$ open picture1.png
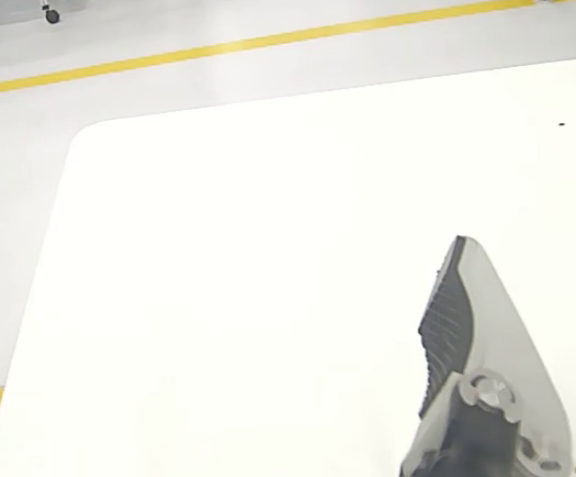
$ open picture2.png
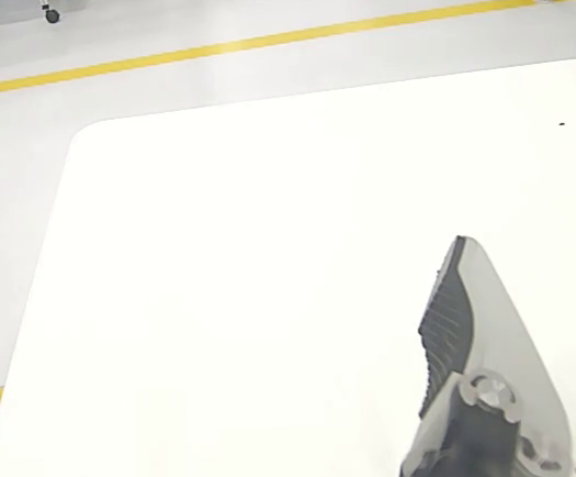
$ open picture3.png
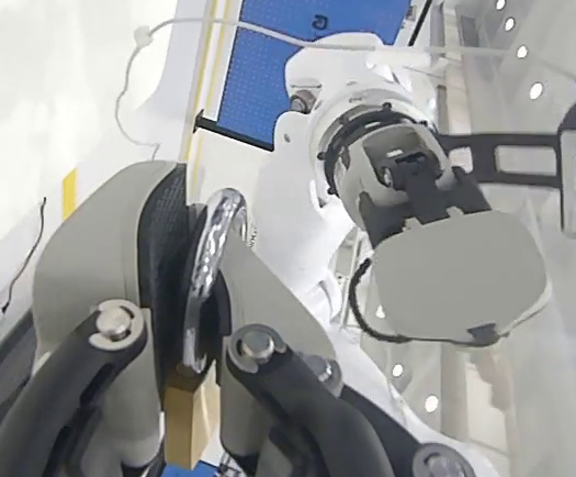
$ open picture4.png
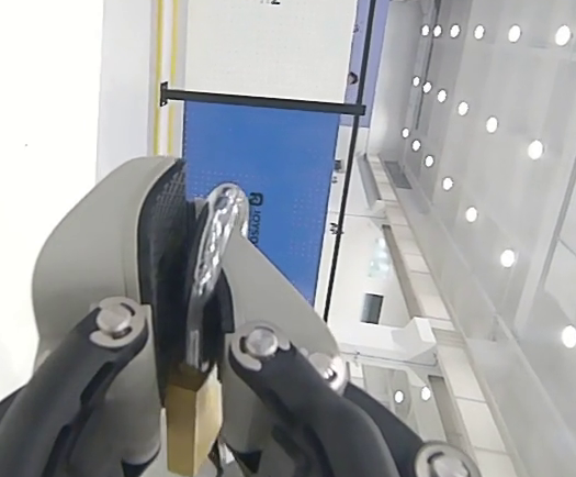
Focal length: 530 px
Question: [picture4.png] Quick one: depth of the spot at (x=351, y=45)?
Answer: 113.5 inches, roughly.

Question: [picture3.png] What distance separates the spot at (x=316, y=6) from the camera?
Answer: 119.2 inches.

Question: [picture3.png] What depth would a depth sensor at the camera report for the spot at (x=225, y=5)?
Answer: Close to 122.3 inches.

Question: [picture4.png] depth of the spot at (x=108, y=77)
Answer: Roughly 90.1 inches.

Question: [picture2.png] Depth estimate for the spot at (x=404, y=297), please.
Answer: 13.4 inches, roughly.

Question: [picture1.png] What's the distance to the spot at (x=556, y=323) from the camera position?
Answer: Its depth is about 12.8 inches.

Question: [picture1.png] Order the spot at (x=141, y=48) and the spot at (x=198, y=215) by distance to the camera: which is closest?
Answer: The spot at (x=198, y=215) is nearer the lens.

